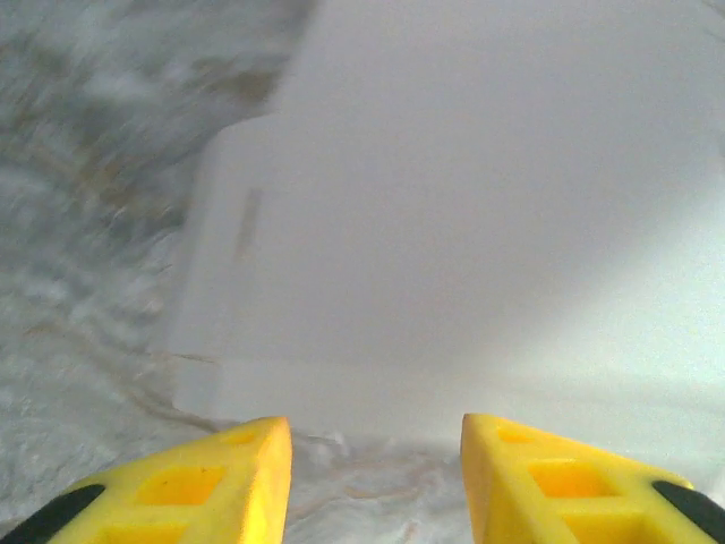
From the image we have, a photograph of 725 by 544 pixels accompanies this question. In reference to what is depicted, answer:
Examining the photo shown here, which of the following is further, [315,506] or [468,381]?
[468,381]

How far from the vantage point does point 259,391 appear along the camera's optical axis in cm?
24.7

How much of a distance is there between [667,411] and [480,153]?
0.27 m

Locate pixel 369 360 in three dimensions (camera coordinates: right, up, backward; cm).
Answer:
(0.1, -5.5, -27.8)

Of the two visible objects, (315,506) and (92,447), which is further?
(315,506)

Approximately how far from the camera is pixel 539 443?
74 millimetres

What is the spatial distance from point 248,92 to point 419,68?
0.465 ft

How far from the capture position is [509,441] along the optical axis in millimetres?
78

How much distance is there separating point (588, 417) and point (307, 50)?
33.8cm

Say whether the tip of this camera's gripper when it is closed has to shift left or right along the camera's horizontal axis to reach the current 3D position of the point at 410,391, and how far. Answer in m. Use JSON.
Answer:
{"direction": "right", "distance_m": 0.026}

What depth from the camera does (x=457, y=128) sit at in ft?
1.15

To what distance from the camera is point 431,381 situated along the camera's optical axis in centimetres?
29.2

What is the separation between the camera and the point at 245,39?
0.974 ft

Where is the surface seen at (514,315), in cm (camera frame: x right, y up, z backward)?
(10.8, -3.2, -32.8)

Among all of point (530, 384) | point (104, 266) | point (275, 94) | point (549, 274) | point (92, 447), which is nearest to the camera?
point (92, 447)

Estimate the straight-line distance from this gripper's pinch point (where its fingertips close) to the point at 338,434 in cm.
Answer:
17.7

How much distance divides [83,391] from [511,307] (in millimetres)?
272

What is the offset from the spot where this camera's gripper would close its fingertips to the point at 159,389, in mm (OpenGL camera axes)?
(-109, -25, -135)

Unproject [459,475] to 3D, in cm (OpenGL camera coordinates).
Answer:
(5.9, -13.0, -28.4)

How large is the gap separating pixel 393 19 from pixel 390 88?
0.07m

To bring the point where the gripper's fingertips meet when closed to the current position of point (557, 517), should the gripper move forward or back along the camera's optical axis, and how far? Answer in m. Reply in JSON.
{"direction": "back", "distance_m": 0.037}

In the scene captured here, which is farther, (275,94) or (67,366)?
(275,94)

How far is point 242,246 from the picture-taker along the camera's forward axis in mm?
263

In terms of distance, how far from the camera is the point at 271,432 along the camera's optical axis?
0.08 meters

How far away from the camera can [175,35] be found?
0.911 ft

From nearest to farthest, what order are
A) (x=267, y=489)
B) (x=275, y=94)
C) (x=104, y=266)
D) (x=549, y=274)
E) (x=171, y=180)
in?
(x=267, y=489) → (x=104, y=266) → (x=171, y=180) → (x=275, y=94) → (x=549, y=274)

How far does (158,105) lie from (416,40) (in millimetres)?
210
